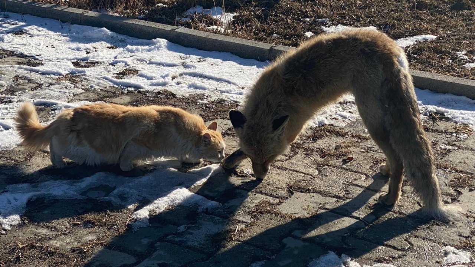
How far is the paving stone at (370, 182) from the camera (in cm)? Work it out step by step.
Edge pixels: (353, 182), (387, 191)
Physical size ≈ 37.7 cm
Size in pixels = √((387 − 353)² + (191 − 182)²) = 35 px
Focal length ≈ 480 px
Depth = focal length × physical size / size in pixels = 480 × 37.7 / 35 = 517.0 cm
